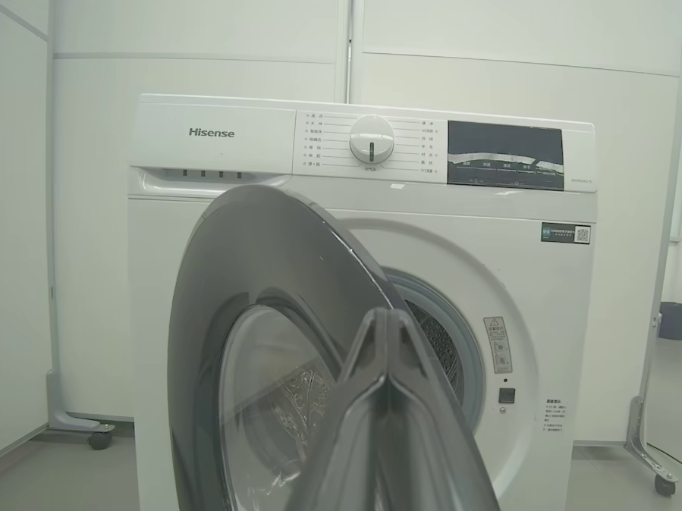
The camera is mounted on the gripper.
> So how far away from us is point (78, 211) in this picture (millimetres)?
About 782 millimeters.
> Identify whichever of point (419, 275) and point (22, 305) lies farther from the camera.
I think point (22, 305).
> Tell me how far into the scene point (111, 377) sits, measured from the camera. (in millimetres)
It's 837 millimeters away.
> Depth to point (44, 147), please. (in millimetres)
Maybe 761 millimeters.
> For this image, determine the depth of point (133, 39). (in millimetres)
748 millimeters, roughly.
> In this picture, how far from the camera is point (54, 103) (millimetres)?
About 766 millimeters.
